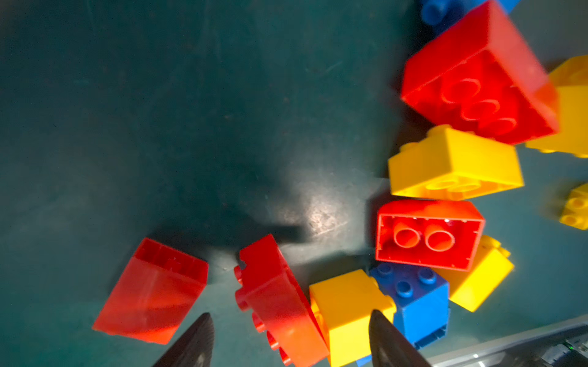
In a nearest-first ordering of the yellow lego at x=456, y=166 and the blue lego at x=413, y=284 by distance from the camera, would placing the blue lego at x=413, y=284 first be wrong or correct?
Wrong.
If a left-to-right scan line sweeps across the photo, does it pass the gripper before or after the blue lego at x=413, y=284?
Before.
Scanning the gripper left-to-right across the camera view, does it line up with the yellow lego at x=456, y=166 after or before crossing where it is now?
After.
